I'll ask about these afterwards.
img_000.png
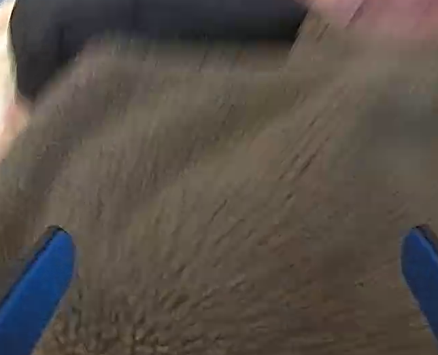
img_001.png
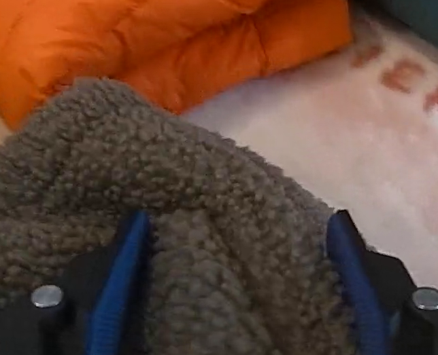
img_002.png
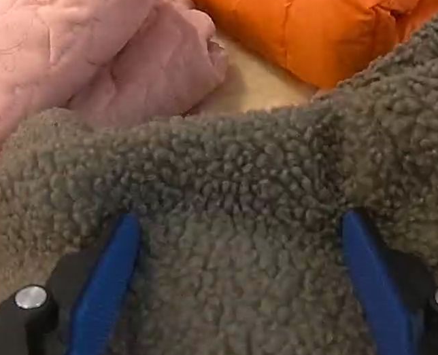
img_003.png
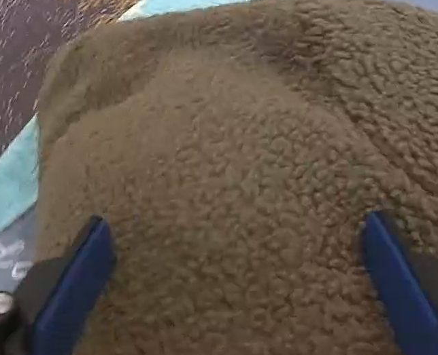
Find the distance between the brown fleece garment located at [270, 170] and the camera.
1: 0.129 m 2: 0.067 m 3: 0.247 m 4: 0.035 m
1
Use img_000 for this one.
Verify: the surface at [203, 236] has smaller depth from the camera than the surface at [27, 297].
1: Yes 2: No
2
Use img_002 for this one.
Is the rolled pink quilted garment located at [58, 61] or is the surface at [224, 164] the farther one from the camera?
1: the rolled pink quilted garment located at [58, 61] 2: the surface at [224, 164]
1
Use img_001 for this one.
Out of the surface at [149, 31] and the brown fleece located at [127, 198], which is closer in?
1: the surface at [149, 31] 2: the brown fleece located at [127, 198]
2
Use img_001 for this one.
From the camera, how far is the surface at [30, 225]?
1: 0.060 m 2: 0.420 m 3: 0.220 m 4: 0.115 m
4
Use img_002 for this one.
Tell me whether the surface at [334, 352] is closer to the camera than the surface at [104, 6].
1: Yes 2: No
1
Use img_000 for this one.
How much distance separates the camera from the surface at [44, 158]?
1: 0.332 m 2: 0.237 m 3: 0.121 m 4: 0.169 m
4
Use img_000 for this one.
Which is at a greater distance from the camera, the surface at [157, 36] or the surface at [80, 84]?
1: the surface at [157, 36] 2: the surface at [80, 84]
1
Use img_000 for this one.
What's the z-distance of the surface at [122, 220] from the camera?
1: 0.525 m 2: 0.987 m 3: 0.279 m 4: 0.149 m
4
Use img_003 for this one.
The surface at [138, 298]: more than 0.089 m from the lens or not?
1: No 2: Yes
2
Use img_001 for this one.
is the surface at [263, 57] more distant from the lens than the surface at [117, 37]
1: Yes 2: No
1
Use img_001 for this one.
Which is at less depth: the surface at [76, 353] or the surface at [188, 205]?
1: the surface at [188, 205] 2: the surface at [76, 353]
2
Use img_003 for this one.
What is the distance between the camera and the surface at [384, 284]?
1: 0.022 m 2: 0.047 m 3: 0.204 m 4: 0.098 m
4
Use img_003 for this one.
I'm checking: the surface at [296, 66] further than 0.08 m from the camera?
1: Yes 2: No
1
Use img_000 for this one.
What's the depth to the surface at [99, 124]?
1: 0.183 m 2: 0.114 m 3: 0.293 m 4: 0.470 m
1
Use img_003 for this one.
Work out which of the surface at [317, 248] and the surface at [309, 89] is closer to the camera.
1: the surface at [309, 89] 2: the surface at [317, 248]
2
